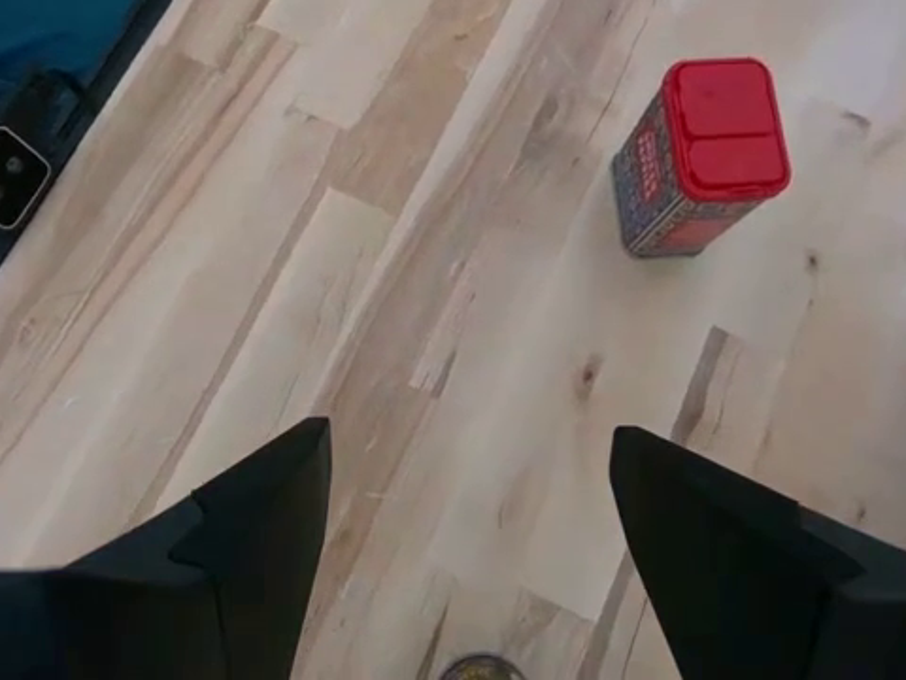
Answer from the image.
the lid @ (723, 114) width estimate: 2 inches
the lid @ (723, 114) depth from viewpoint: 10 inches
